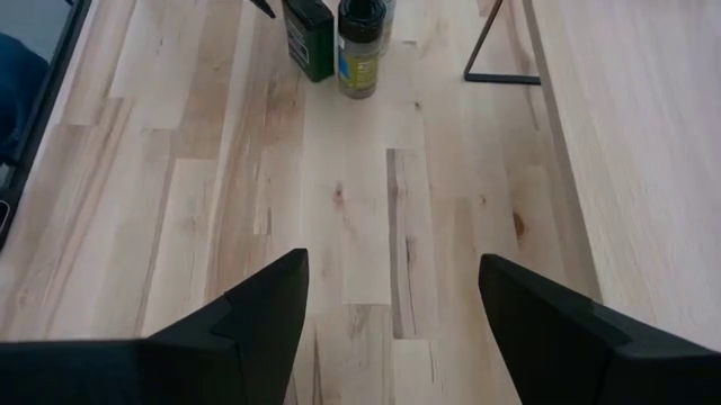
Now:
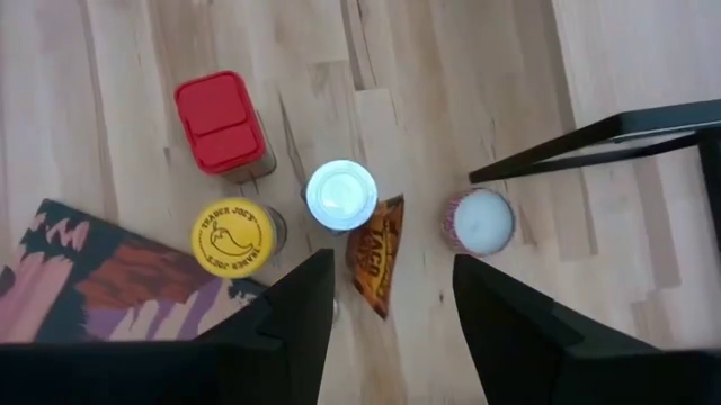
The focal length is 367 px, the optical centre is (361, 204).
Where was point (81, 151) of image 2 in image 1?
hidden
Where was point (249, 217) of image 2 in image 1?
out of view
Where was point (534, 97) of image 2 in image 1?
hidden
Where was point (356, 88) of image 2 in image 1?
[394, 335]
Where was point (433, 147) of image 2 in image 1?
out of view
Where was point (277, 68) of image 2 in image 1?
[318, 304]
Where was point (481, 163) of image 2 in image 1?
out of view
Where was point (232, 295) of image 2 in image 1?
out of view
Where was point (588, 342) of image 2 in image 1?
on the gripper
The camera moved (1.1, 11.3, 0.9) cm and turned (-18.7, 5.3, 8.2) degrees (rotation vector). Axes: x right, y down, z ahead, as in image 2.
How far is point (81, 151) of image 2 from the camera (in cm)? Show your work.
Match in image 1: hidden, so can't triangulate
Depth by eye ≈ 31.1 cm
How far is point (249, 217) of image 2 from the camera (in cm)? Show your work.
Match in image 1: out of view, so can't triangulate
Depth by eye ≈ 22.0 cm
